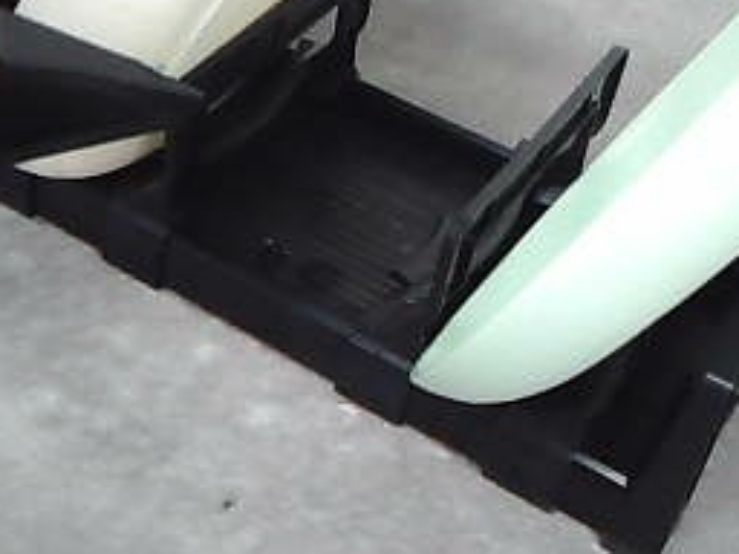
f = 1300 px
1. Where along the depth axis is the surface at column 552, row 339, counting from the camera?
11.2 inches
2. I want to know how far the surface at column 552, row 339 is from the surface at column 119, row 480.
5.6 inches
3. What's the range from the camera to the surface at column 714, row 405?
12.3 inches
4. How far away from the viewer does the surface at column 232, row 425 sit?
15.1 inches
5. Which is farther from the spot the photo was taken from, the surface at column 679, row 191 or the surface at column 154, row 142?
the surface at column 154, row 142
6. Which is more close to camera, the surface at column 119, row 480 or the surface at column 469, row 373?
the surface at column 469, row 373
